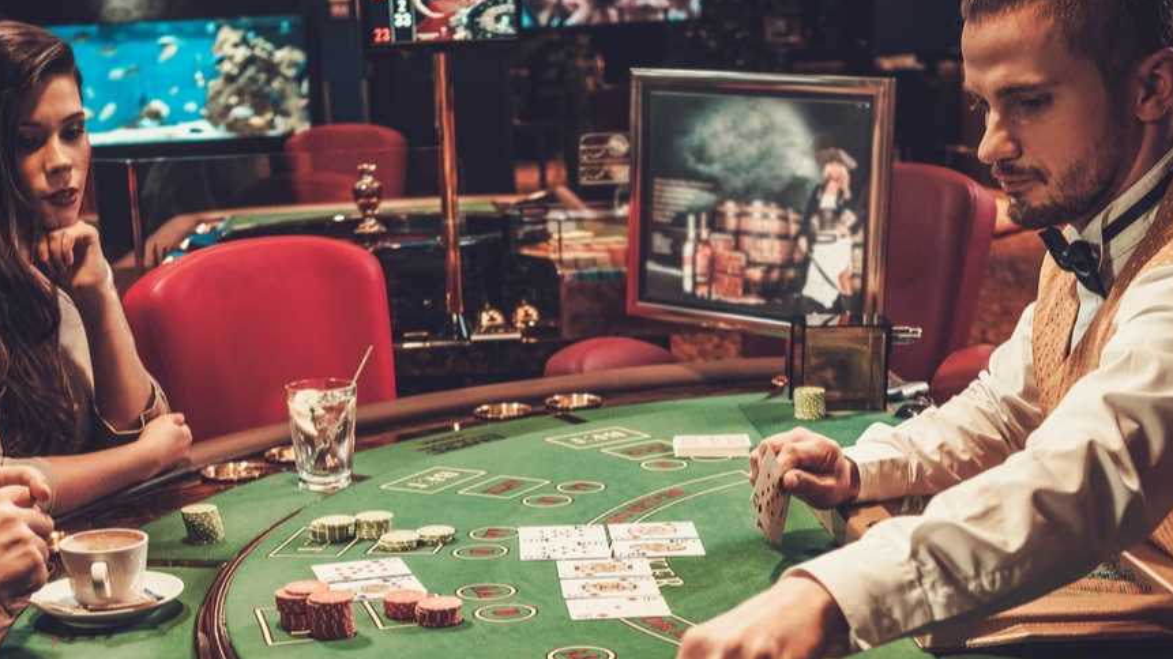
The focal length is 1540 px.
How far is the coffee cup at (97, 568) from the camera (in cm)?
188.5
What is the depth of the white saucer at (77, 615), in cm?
189.3
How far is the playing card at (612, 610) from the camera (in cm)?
180.1
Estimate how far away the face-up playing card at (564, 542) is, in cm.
204.7
